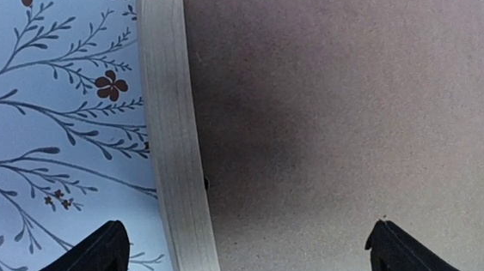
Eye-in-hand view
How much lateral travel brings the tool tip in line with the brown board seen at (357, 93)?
right by 0.060 m
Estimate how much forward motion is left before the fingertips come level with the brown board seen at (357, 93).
0.079 m
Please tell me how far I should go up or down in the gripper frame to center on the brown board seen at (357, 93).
up by 0.020 m
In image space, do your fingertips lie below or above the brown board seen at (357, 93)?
below
